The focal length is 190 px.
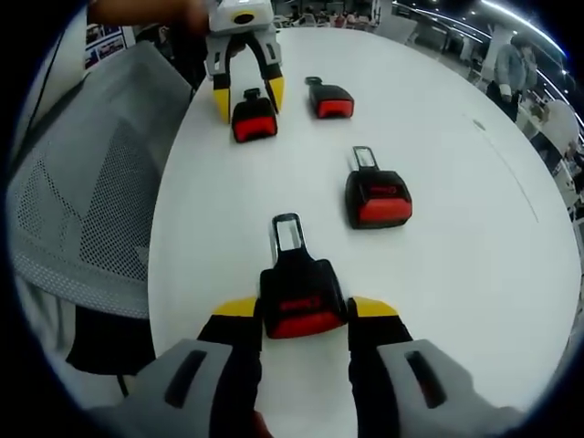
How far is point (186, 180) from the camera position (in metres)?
0.189

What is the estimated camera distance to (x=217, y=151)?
210 mm

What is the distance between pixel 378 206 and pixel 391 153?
113 mm

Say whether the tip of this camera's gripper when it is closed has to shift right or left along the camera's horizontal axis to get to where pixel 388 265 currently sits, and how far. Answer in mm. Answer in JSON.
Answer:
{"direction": "right", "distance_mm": 69}

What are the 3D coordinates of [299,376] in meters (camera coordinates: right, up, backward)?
(0.001, -0.110, -0.102)

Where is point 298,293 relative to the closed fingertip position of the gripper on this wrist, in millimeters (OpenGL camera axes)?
(-4, 16, 14)

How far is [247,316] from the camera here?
8.5 cm

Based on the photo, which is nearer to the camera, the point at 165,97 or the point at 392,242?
the point at 392,242

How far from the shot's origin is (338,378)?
0.327 feet

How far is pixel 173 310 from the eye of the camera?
0.399ft

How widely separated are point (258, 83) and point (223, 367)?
1.317 feet

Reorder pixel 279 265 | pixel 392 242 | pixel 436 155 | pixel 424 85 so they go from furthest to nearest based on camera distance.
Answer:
pixel 424 85, pixel 436 155, pixel 392 242, pixel 279 265

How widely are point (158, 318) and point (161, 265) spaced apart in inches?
1.91

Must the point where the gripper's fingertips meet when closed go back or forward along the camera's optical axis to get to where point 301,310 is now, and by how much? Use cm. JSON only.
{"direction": "back", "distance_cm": 2.1}

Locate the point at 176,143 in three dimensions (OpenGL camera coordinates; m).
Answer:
(-0.179, 0.109, -0.227)

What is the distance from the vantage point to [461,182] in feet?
0.630

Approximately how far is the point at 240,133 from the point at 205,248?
0.423ft

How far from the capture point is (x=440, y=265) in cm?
13.9

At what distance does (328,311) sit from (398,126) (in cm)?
27.4

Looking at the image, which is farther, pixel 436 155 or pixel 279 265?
pixel 436 155

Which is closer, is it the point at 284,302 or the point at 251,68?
the point at 284,302

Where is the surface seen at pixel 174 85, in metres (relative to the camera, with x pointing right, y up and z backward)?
(-0.248, 0.267, -0.258)

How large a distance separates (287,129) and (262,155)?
0.057m

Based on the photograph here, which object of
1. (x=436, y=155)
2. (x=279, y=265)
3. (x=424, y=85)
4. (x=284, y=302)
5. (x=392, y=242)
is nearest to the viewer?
(x=284, y=302)

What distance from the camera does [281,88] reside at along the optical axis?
0.707ft

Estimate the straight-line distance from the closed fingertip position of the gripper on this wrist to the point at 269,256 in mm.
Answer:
47

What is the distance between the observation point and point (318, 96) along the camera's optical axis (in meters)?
0.212
